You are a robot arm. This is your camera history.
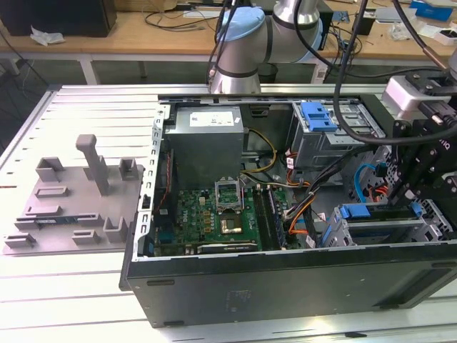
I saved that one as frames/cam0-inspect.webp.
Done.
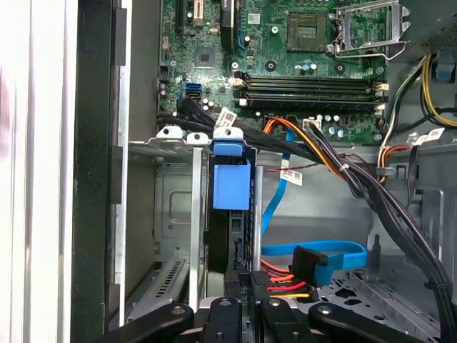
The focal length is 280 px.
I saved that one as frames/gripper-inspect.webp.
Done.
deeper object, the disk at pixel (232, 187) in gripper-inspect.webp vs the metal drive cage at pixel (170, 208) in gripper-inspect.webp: metal drive cage
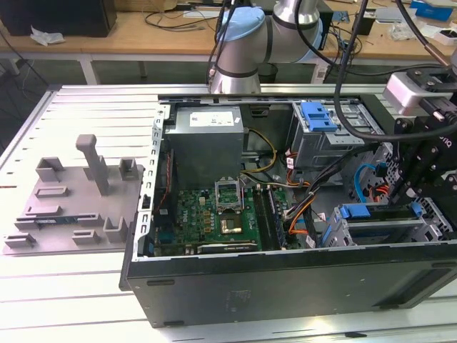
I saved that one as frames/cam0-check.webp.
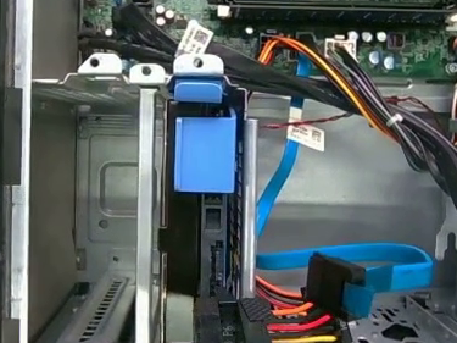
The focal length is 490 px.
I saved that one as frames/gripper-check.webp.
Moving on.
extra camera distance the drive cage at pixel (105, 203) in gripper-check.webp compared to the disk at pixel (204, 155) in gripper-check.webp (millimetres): 150
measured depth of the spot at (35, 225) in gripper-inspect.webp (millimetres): 329
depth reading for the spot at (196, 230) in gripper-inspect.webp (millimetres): 169
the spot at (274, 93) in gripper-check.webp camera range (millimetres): 257
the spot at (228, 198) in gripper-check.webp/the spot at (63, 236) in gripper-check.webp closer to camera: spot at (228, 198) in gripper-check.webp
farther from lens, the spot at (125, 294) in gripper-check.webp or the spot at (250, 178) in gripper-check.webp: spot at (125, 294) in gripper-check.webp
